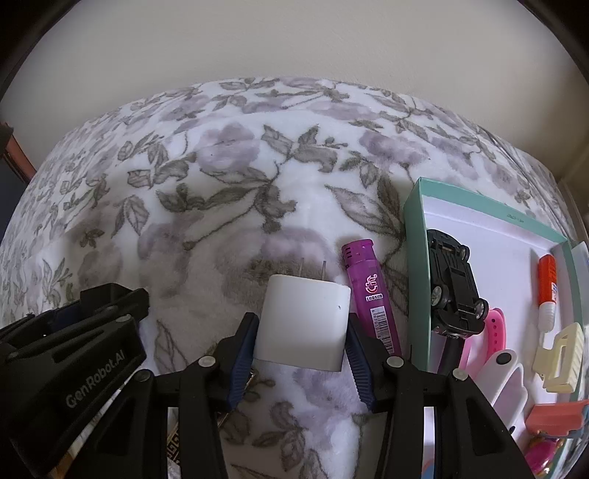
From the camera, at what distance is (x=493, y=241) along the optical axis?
137 millimetres

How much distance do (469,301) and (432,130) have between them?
213mm

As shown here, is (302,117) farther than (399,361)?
Yes

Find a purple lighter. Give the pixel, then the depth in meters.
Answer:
(370, 295), 0.118 meters

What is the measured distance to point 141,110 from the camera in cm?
25.0

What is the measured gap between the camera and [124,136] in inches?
8.62

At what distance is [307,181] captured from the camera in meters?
0.16

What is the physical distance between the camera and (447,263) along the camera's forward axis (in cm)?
10.5

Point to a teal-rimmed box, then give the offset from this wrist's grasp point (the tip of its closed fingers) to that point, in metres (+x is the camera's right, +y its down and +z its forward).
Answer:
(415, 236), offset (0.068, -0.050, -0.007)

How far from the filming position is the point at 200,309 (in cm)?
12.6

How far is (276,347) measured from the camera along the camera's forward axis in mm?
93

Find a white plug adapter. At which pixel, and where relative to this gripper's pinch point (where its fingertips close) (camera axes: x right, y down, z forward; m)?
(303,326), offset (0.001, -0.008, -0.034)

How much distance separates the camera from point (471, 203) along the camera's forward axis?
130mm

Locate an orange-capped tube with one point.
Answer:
(548, 290)

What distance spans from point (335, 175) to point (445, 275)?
0.351 ft

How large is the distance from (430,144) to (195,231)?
235 millimetres

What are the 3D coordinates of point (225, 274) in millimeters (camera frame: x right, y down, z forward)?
(-45, 9, 135)

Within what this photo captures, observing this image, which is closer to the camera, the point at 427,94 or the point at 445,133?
the point at 445,133

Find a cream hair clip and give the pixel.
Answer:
[561,355]

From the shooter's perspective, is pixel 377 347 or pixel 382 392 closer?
pixel 382 392

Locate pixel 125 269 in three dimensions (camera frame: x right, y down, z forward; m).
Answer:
(-0.132, 0.008, 0.136)

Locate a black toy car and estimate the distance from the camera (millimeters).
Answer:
[455,283], 95 millimeters

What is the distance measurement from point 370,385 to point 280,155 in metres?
0.17
